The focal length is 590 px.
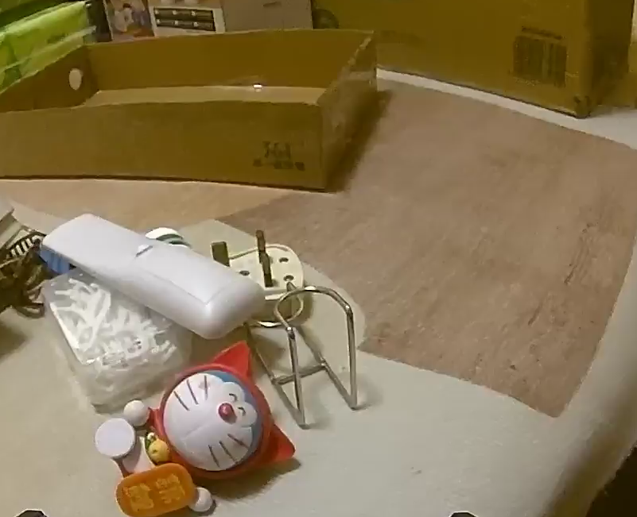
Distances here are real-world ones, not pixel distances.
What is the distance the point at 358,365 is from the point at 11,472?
0.579 ft

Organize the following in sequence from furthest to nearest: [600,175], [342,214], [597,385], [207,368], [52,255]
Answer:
1. [600,175]
2. [342,214]
3. [52,255]
4. [597,385]
5. [207,368]

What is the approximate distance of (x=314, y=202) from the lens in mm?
420

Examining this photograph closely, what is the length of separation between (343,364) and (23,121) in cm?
35.2

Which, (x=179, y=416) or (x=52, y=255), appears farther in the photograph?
(x=52, y=255)

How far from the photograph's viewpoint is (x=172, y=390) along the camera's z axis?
0.745ft

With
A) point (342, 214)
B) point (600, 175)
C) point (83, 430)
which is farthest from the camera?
point (600, 175)

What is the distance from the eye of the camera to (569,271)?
0.35 metres

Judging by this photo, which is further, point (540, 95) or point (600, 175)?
point (540, 95)

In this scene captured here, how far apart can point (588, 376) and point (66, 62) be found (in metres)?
0.60

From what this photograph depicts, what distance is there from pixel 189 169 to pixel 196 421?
27.2cm

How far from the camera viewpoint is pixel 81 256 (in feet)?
1.01

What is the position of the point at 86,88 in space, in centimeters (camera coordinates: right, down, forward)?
(-26.4, -21.1, 64.8)

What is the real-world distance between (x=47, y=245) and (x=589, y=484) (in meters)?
0.33

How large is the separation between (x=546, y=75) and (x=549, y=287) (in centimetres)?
30.5

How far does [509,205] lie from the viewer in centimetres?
41.0

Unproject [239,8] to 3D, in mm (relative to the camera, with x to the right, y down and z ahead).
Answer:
(-75, -271, 594)

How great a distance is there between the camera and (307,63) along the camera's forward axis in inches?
23.29

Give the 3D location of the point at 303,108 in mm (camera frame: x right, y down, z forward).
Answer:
(-8, -102, 396)

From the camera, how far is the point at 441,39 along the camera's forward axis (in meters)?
0.60

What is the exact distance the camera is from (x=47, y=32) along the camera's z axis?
733 millimetres

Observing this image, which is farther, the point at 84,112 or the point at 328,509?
the point at 84,112

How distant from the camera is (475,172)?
0.45 metres
